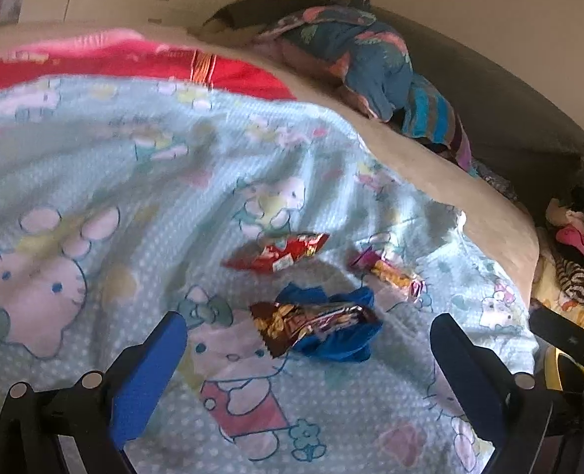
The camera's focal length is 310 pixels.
pixel (x=512, y=334) or the blue wrapper at pixel (x=342, y=338) nearer to camera
The blue wrapper at pixel (x=342, y=338).

Estimate the camera's range to the orange-pink wrapper at pixel (x=387, y=271). I need it in cm.
28.8 centimeters.

Quick one: depth of the red wrapper at pixel (x=276, y=251), in cm?
24.0 centimeters.

is pixel (x=136, y=70) further away than 20 centimeters from cam
Yep.

The orange-pink wrapper at pixel (x=387, y=271) from the blue wrapper at pixel (x=342, y=338), distance, in cm?
12.8 centimeters.

Check if the light blue cartoon-print blanket at pixel (x=65, y=184) is closer to camera than pixel (x=130, y=330).
Nope.

Does the gap between the lens and the brown foil wrapper at pixel (x=308, y=321) exceed 8 centimeters?
Yep.

Please report the distance between the lens and pixel (x=232, y=335). I need it in cm.
17.9 centimeters.

